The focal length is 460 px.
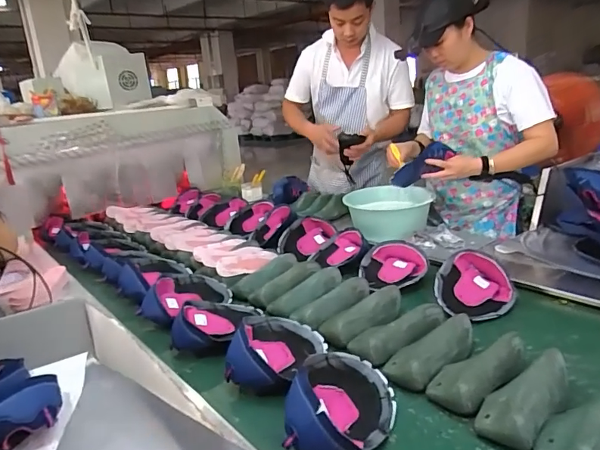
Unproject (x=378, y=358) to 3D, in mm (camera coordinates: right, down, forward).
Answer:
(155, 261, 899)

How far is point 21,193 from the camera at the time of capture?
1902 mm

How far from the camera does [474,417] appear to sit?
0.75 meters

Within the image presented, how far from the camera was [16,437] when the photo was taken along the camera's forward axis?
71.6 centimetres

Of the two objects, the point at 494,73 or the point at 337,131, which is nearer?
the point at 494,73

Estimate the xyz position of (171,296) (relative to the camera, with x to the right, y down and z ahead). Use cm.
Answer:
(-33.6, 18.5, 119.5)

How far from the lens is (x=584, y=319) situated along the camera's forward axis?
102.2cm

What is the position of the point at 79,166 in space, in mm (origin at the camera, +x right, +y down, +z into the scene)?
(-947, -253, 1955)

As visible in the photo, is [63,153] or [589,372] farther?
[63,153]

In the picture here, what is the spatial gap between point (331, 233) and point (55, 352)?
0.92 m

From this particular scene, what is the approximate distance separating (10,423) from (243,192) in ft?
5.53

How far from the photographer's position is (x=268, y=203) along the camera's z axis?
5.991ft

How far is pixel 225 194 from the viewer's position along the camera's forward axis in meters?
2.30

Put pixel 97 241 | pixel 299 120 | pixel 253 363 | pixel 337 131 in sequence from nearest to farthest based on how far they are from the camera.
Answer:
1. pixel 253 363
2. pixel 97 241
3. pixel 337 131
4. pixel 299 120

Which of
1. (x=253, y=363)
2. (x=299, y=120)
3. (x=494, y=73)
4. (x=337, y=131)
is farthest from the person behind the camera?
(x=299, y=120)

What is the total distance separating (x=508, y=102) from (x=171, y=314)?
3.951 feet

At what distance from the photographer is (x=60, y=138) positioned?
189.1cm

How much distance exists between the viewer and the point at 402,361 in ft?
2.81

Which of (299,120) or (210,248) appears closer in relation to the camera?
(210,248)

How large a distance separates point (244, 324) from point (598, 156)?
1398 millimetres

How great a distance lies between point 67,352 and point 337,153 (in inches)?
51.13

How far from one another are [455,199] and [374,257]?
0.47 m

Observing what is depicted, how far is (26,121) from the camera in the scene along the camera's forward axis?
1835 millimetres
